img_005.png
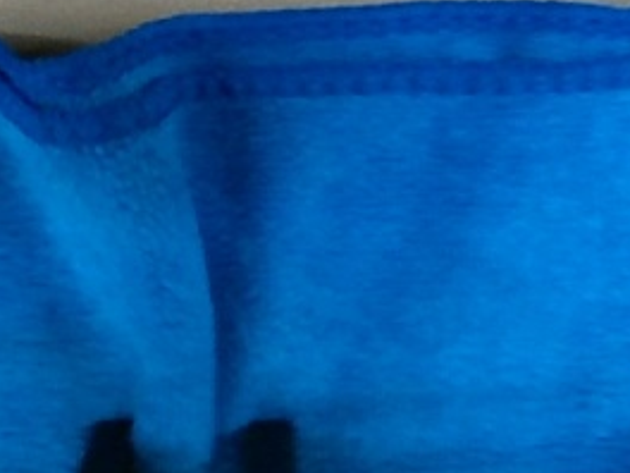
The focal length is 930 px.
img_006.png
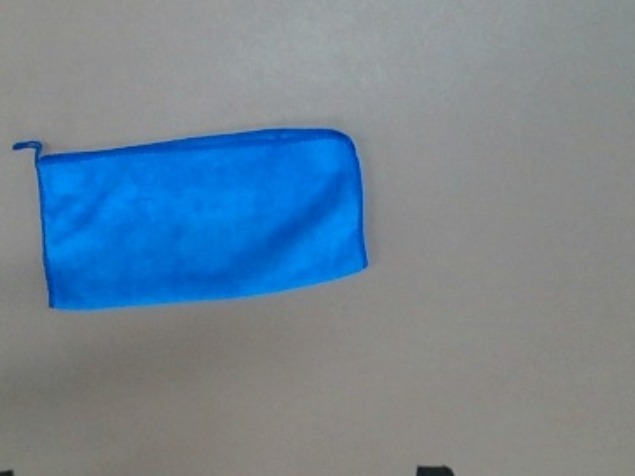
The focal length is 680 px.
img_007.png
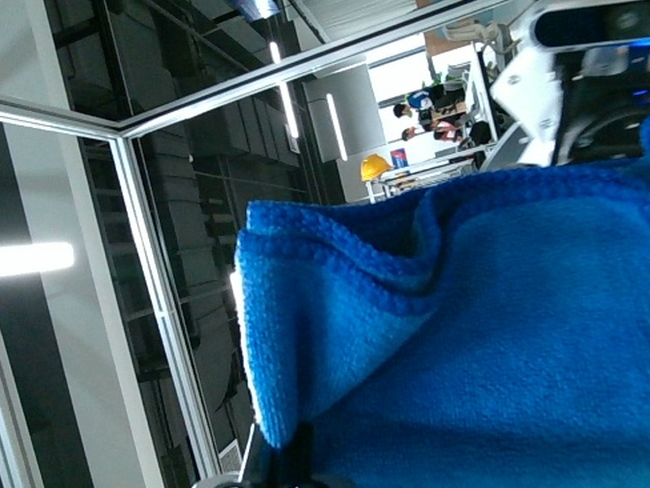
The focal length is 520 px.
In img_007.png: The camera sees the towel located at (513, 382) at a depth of 7 inches.
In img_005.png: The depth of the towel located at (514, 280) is 6 inches.
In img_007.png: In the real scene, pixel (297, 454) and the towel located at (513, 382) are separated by 3 inches, point to point.
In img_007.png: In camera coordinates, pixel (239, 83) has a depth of 47 inches.
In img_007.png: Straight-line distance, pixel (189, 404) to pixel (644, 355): 49 inches.
